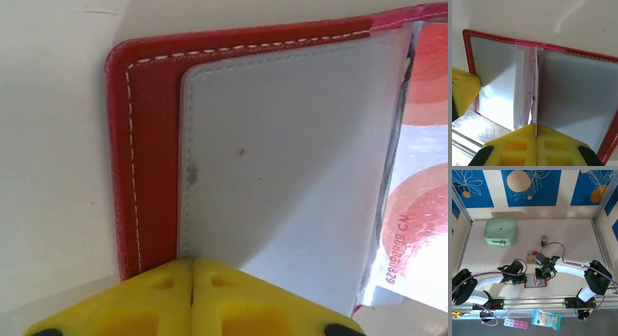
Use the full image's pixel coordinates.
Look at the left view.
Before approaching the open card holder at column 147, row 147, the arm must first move 1 centimeter to the left and 4 centimeters up.
